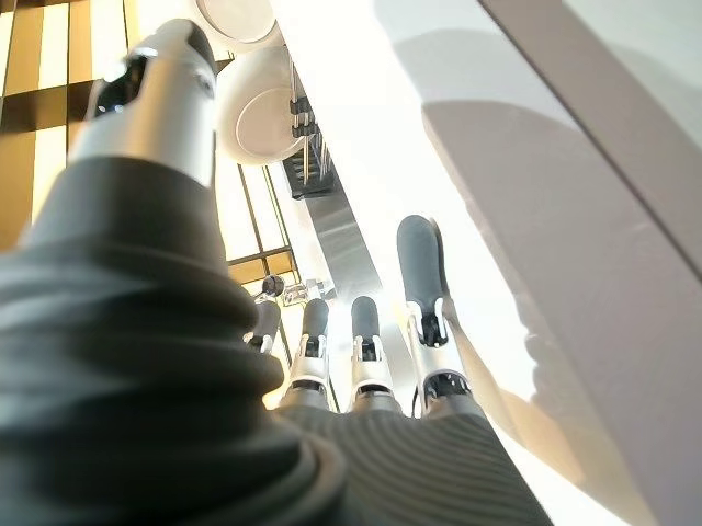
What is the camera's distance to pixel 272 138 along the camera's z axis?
50.8 centimetres

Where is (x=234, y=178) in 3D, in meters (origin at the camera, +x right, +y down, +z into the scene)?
(-0.226, -0.157, 0.818)

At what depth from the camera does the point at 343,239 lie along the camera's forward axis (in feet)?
2.04

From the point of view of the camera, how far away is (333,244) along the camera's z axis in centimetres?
61.5

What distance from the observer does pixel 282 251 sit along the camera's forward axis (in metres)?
0.72

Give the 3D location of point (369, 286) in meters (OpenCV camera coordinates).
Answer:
(0.070, 0.074, 0.581)

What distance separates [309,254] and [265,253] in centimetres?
13.8

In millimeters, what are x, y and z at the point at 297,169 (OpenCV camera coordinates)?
(-59, -144, 661)

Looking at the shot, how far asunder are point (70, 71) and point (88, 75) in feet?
0.17

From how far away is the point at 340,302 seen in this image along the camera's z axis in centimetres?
56.6

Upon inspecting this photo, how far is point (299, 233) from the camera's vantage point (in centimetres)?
64.8

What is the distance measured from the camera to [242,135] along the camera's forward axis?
0.48m

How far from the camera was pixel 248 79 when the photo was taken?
0.43m

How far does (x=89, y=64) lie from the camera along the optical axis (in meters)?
0.92

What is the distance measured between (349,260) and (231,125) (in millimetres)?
289

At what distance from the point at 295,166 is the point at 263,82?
9.35 inches
